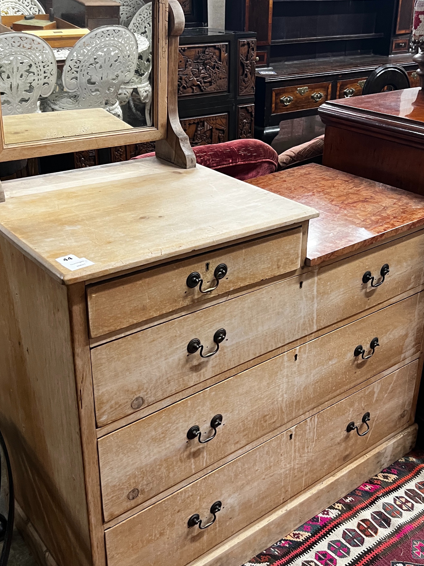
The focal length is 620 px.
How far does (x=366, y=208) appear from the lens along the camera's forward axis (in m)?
1.74

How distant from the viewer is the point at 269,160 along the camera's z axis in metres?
2.28

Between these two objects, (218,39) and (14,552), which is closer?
(14,552)

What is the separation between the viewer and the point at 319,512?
1.89m

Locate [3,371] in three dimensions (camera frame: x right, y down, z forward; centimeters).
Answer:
(-52, 22, 157)

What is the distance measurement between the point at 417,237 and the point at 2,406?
121cm

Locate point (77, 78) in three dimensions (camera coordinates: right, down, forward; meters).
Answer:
(-0.32, -0.49, 1.47)

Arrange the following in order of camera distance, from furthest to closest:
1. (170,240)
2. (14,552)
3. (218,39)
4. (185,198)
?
(218,39) → (14,552) → (185,198) → (170,240)

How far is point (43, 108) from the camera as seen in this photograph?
1443 mm

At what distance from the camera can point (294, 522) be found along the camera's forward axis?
1.82 metres

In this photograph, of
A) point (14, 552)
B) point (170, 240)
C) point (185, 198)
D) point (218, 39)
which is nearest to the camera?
point (170, 240)

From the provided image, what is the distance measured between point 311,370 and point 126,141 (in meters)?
0.77

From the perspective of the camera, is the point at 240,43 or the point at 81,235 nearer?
the point at 81,235

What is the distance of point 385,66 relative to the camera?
12.4 feet

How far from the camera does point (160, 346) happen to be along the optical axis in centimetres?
127

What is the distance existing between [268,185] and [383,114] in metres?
0.45

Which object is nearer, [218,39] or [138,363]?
[138,363]

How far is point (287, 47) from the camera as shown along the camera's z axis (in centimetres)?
450

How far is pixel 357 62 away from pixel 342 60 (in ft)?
0.46

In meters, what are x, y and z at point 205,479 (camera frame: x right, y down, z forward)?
(-0.02, 0.47, 1.52)

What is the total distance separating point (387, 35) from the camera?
15.7ft

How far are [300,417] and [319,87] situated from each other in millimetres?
3082

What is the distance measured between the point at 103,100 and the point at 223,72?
7.71 feet
